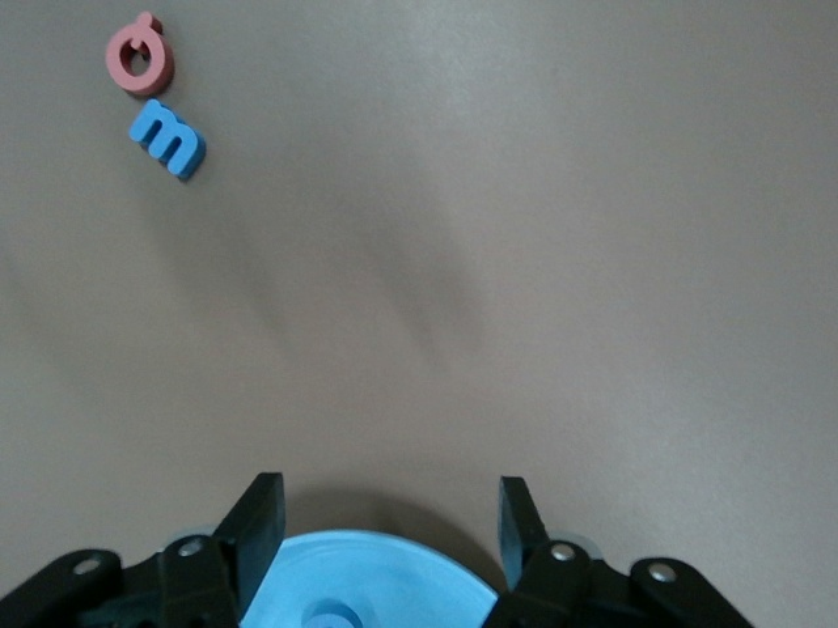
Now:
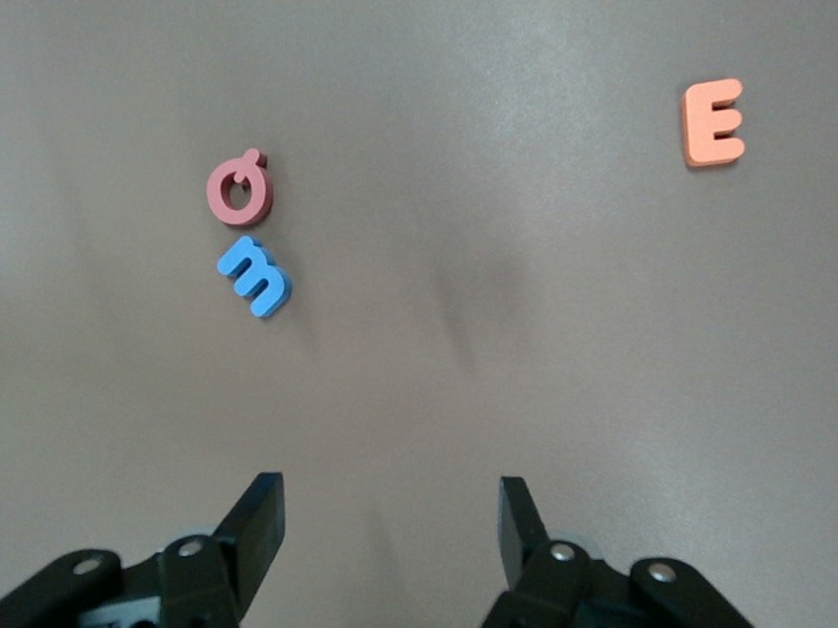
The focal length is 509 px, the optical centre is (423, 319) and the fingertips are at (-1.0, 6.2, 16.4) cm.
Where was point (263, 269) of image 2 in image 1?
[174, 128]
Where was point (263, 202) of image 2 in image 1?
[164, 65]
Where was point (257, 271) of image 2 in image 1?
[168, 131]
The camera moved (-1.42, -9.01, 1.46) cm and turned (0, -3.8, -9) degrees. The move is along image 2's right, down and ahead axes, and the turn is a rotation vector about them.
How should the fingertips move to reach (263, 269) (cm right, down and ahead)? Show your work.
Same point in image 1: (174, 128)
Lens distortion: small
Without the rotation = (174, 128) rotated by (0, 3.8, 9) degrees = (246, 100)
Parallax in y = 100 − 269 = -169 px
Pixels from centre = 100 − 319 = -219 px
Depth = (focal length × move down − pixels from centre × move ahead) ÷ parallax = (509 × (-9.01) − (-219) × 1.46) ÷ (-169) = (-4586.09 − (-319.74)) ÷ (-169) = -4266.35 ÷ (-169) = 25.2 cm
Right of the camera = (x − centre x) × depth ÷ focal length = (263 − 423) × 25.2 ÷ 509 = -7.9 cm
Down from the camera = (y − centre y) × depth ÷ focal length = (269 − 319) × 25.2 ÷ 509 = -2.5 cm
Offset = (right, down, depth) − fingertips = (-7.9, -2.5, 25.2) − (-1.0, 6.2, 16.4) = (-6.9, -8.7, 8.8) cm
Would closing now pinch that exact spot? no
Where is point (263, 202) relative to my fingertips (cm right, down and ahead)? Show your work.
Same point in image 1: (164, 65)
Lens distortion: small
Without the rotation = (164, 65) rotated by (0, 3.8, 9) degrees = (246, 38)
Parallax in y = 38 − 202 = -164 px
Pixels from centre = 38 − 319 = -281 px
Depth = (focal length × move down − pixels from centre × move ahead) ÷ parallax = (509 × (-9.01) − (-281) × 1.46) ÷ (-164) = (-4586.09 − (-410.26)) ÷ (-164) = -4175.83 ÷ (-164) = 25.5 cm
Right of the camera = (x − centre x) × depth ÷ focal length = (263 − 423) × 25.5 ÷ 509 = -8.0 cm
Down from the camera = (y − centre y) × depth ÷ focal length = (202 − 319) × 25.5 ÷ 509 = -5.9 cm
Offset = (right, down, depth) − fingertips = (-8.0, -5.9, 25.5) − (-1.0, 6.2, 16.4) = (-7.0, -12.1, 9.1) cm
Would closing now pinch that exact spot? no
